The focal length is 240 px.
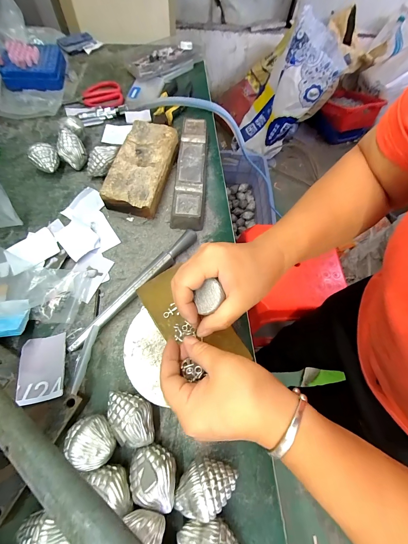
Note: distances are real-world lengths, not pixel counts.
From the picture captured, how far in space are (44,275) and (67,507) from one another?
31.3 cm

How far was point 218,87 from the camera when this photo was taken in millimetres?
1519

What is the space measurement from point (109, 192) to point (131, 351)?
0.254m

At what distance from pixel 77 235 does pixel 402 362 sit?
0.445 metres

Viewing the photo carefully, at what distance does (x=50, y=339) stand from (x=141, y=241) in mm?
192

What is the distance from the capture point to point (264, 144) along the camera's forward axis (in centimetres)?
133.8

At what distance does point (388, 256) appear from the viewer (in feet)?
0.738

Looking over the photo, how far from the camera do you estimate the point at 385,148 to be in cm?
22.4

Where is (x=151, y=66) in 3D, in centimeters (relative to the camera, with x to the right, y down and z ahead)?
(-12.1, -47.7, 56.2)

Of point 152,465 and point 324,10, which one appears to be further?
point 324,10

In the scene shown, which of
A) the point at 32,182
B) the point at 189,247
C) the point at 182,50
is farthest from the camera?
the point at 182,50

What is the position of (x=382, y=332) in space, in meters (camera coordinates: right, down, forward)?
(0.181, 0.062, 0.246)

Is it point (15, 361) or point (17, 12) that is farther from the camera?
point (17, 12)

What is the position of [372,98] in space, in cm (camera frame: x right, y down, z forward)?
(93.5, -95.9, 134.2)

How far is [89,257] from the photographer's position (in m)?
0.384

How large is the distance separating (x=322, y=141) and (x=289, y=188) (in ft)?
1.287

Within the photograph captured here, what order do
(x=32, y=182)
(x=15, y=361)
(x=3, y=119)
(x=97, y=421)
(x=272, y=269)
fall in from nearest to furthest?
1. (x=272, y=269)
2. (x=97, y=421)
3. (x=15, y=361)
4. (x=32, y=182)
5. (x=3, y=119)

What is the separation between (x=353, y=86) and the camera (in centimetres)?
147.1

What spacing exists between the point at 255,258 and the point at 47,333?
1.006ft

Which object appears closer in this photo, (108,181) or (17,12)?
(108,181)

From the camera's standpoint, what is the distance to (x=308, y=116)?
54.55 inches

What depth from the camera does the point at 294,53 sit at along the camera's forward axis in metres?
0.973

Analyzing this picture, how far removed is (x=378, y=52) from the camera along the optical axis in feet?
3.769
